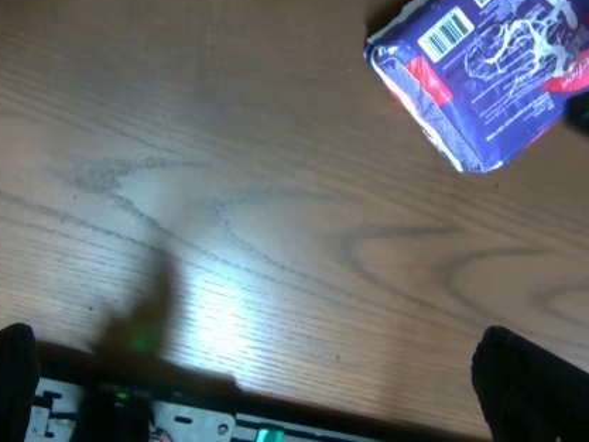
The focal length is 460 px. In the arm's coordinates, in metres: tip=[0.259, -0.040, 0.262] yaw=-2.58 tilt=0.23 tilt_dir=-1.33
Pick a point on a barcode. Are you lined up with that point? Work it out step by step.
Barcode: at (452, 30)
Going straight down, the gripper lands at: (225, 150)
Offset right in the image: about 0.146 m
Offset up in the image: about 0.088 m
Image right, in the arm's axes = (cos(yaw), sin(yaw)) = (cos(-2.58), sin(-2.58)) = (-0.846, -0.533)
Image up, in the arm's axes = (-sin(yaw), cos(yaw)) = (0.533, -0.846)
Move = offset right * image right + offset up * image up = 0.146 * (-0.846, -0.533) + 0.088 * (0.533, -0.846) = (-0.077, -0.152) m
Goal = tip + move = (0.259, -0.040) + (-0.077, -0.152) = (0.182, -0.192) m
Distance to move = sqrt((-0.077)^2 + (-0.152)^2) = 0.170 m
Lined up (within 0.02 m)? 0.170 >= 0.02, so no
